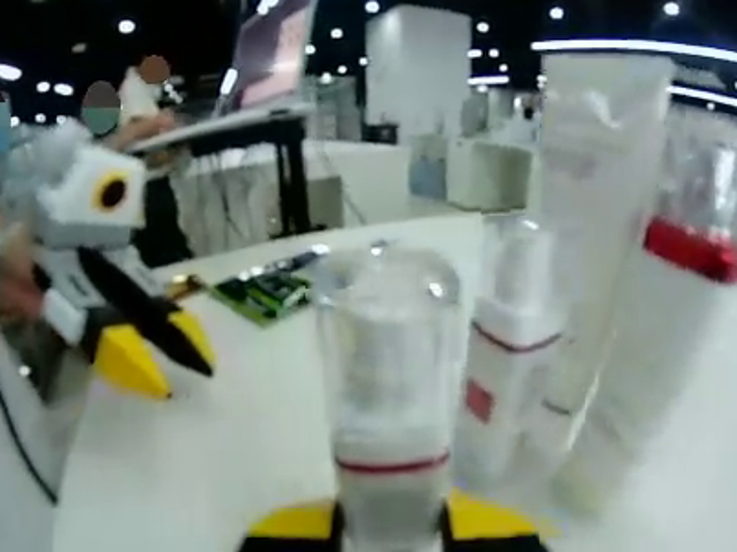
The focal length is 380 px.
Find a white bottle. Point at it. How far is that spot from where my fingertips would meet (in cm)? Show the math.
Where the fingertips would meet: at (426, 486), depth ≈ 12.8 cm
White bottle: at (516, 324), depth ≈ 11.9 cm
Ahead = object depth − fingertip depth = 11.9 − 12.8 = -0.9 cm
Right of the fingertips ≈ 2.8 cm
Down from the fingertips ≈ -5.7 cm
Total distance = √(ahead² + right² + down²) = √((-0.9)² + 2.8² + (-5.7)²) = 6.4 cm
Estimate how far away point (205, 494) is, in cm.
16.2
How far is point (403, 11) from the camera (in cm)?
301.4
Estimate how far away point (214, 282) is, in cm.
39.0
